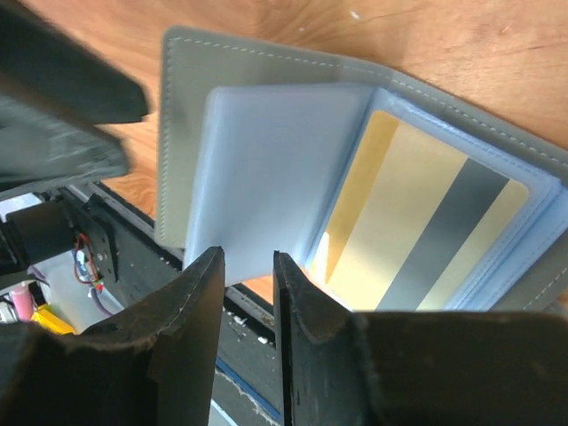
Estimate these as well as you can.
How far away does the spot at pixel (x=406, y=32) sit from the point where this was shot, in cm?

12.8 centimetres.

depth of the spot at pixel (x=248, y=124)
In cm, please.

11.8 centimetres.

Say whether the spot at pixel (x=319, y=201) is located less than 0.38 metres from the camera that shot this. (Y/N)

Y.

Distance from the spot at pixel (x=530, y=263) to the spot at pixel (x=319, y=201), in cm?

7.2 centimetres.

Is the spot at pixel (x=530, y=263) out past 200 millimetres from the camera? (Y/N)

N.

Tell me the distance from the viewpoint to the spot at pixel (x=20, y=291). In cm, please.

78.0 centimetres.

